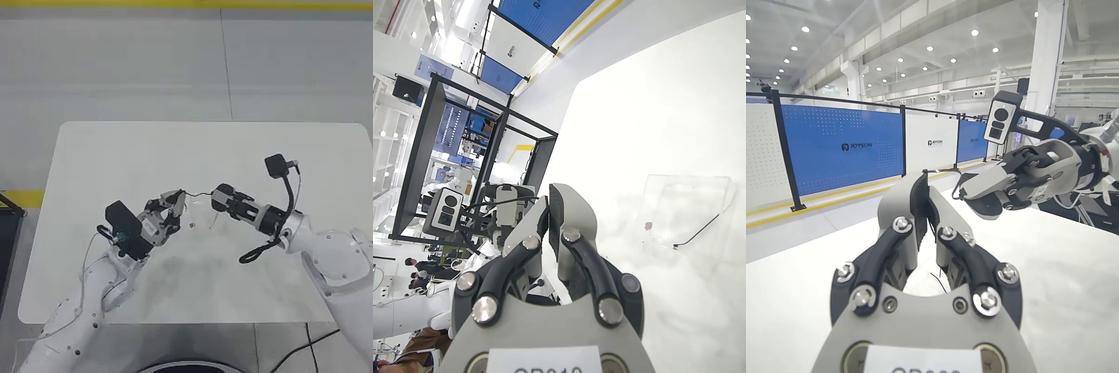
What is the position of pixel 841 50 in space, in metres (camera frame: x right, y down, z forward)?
(-2.505, -3.747, 4.313)

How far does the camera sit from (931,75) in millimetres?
5385

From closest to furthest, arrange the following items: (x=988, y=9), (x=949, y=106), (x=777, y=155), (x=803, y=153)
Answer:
1. (x=777, y=155)
2. (x=803, y=153)
3. (x=988, y=9)
4. (x=949, y=106)

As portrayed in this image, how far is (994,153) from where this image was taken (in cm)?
459.2

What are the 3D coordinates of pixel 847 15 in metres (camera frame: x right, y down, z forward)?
(-1.880, -3.820, 3.401)

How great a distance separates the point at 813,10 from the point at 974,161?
15.836 ft

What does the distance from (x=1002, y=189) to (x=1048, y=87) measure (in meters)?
4.34

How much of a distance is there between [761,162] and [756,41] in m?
4.59

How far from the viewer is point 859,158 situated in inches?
85.58

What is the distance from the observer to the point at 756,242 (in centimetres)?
121.5

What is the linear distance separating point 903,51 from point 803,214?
520.0cm

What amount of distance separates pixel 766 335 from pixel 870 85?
6840 mm

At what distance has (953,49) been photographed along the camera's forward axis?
14.476 ft

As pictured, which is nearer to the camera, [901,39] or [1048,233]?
[1048,233]

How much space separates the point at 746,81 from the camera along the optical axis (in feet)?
14.81

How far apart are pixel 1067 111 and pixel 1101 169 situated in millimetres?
5468

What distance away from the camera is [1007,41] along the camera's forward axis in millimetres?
4148

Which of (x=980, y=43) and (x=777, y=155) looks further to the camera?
(x=980, y=43)

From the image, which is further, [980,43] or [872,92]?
[872,92]

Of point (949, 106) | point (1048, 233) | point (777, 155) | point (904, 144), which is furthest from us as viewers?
point (949, 106)

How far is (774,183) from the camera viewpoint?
157.0cm

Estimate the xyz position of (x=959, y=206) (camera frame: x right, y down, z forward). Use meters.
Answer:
(0.095, 0.072, 0.610)

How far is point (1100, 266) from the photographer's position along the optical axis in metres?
0.35
